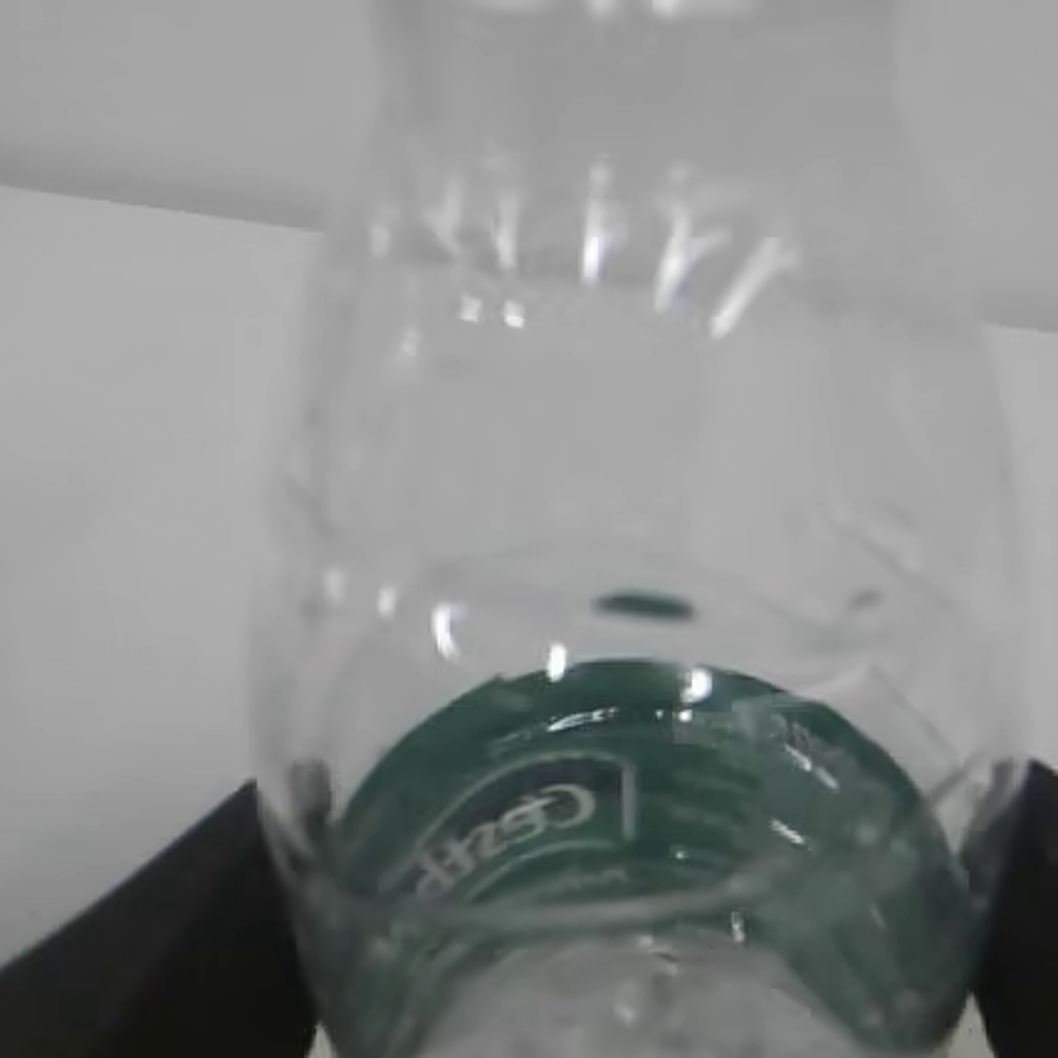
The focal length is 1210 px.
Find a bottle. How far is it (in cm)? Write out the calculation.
Location: (639, 631)
Opposite edges: (258, 593), (1019, 593)
Size in pixels = 1019 - 258 = 761 px
Actual size ≈ 17.2 cm
Distance = focal length × actual size / size in pixels = 1210 × 17.2 / 761 = 27.3 cm
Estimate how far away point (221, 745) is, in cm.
23.6
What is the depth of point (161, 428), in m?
0.332
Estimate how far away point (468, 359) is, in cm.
36.6
